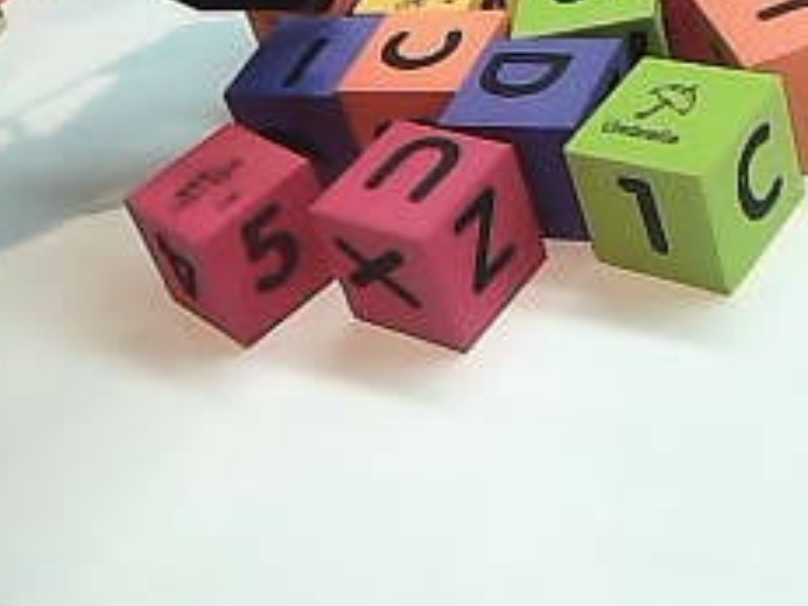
So if the lime-green block near <687, 162> were to go to where the purple cube near <533, 92> is, what's that move in the camera's left/right, up/down and forward/back? left 39 mm, up 25 mm and forward 56 mm
is the lime-green block near <687, 162> less than 38 mm across
(Y/N) N
